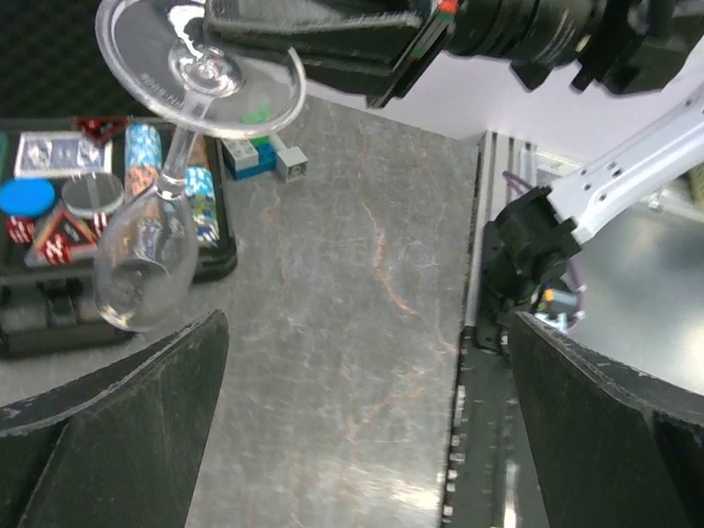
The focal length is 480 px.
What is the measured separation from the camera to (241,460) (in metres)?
0.44

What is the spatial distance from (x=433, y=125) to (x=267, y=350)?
48.8cm

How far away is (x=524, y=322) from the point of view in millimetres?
134

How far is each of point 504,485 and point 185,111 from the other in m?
0.46

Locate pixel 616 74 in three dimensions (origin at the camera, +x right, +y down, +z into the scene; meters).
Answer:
(0.157, -0.113, 0.273)

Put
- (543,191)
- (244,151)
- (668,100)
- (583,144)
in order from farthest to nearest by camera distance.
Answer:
(583,144), (668,100), (244,151), (543,191)

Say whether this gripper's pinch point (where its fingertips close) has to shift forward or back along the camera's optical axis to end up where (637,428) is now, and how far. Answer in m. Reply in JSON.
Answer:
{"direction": "back", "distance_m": 0.073}

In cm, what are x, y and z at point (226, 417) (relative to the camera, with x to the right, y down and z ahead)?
(-12.1, 14.8, 46.2)

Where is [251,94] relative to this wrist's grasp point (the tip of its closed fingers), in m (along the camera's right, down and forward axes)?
(-0.042, -0.081, 0.025)

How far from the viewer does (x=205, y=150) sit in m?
0.58

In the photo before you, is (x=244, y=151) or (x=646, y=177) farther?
(x=244, y=151)

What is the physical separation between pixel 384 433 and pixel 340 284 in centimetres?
18.0

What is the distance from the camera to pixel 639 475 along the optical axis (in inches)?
2.96

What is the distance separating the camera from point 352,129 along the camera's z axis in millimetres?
735

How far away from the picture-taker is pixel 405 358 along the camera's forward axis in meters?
0.53

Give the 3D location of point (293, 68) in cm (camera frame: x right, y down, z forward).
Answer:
(-2.2, -7.5, 18.5)

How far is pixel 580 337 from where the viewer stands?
0.58m

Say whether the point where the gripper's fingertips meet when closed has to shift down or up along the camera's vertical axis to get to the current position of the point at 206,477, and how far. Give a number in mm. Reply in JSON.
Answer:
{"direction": "down", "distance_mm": 173}

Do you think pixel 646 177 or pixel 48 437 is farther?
pixel 646 177

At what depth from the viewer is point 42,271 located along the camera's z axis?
460 mm

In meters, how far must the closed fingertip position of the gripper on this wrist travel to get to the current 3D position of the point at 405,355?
0.39

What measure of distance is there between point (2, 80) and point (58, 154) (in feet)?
0.39

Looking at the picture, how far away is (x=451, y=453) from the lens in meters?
0.48

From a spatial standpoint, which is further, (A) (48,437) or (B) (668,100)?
(B) (668,100)

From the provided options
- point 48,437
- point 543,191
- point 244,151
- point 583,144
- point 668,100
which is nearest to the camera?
point 48,437

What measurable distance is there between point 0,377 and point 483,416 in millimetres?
471

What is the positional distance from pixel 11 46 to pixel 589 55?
611 mm
